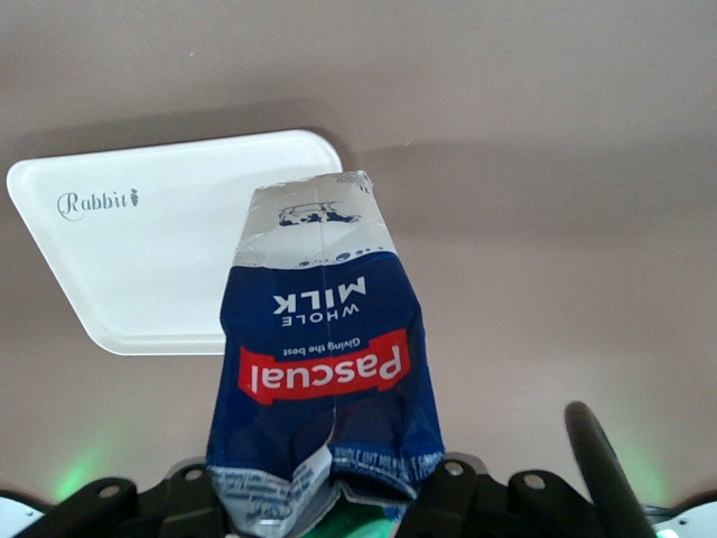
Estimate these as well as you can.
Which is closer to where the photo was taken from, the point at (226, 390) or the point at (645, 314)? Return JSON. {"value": "point at (226, 390)"}
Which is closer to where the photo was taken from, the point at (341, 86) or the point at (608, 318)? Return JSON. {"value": "point at (341, 86)"}
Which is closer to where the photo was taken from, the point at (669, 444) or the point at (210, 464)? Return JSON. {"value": "point at (210, 464)"}
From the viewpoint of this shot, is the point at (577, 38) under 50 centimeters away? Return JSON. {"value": true}
